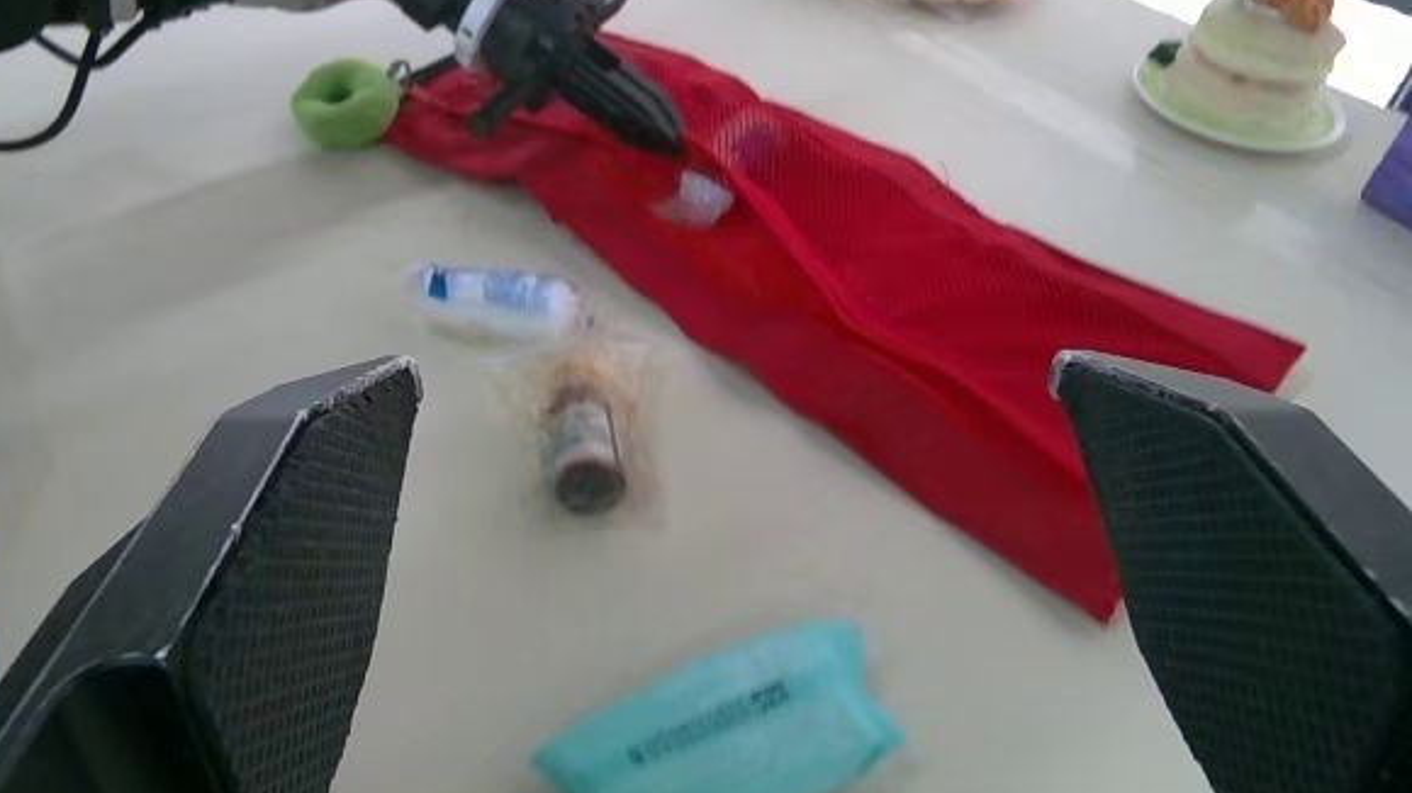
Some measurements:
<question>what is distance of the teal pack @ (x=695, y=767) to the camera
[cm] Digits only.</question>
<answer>25.4</answer>
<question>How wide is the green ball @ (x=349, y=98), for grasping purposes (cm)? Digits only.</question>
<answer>5.6</answer>
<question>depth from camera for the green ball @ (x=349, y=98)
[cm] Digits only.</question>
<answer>53.8</answer>
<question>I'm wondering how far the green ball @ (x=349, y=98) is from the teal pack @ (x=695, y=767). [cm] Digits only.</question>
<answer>41.9</answer>
